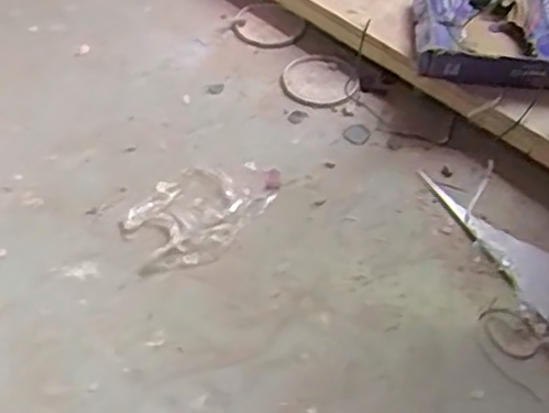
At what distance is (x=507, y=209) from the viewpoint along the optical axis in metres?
1.234

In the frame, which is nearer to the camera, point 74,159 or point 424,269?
point 424,269

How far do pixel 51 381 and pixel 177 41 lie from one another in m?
0.790

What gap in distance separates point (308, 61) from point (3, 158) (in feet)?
1.959

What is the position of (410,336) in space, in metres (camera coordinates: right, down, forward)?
(0.196, 0.186, 1.042)

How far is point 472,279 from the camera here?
3.653 ft

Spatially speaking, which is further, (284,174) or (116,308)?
(284,174)

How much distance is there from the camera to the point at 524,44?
1.349 meters

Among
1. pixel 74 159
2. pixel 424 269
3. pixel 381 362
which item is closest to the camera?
pixel 381 362

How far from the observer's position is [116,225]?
1176 millimetres

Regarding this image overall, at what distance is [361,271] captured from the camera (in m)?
1.132

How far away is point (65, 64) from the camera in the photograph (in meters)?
1.484

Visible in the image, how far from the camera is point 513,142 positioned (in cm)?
124.4

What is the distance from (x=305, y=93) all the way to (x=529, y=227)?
19.27 inches

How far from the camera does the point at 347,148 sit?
133.1 centimetres

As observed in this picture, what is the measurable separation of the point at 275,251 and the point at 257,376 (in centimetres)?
22.5

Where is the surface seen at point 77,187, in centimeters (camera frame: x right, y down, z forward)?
(-33.4, -3.2, 124.2)

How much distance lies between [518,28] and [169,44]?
69.5 cm

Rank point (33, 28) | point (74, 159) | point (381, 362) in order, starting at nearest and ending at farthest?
point (381, 362), point (74, 159), point (33, 28)

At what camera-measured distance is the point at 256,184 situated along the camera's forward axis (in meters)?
1.236

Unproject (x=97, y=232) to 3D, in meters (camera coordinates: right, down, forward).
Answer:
(-0.282, 0.042, 1.164)

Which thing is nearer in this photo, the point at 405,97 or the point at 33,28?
the point at 405,97

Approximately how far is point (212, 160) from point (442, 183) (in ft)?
1.330
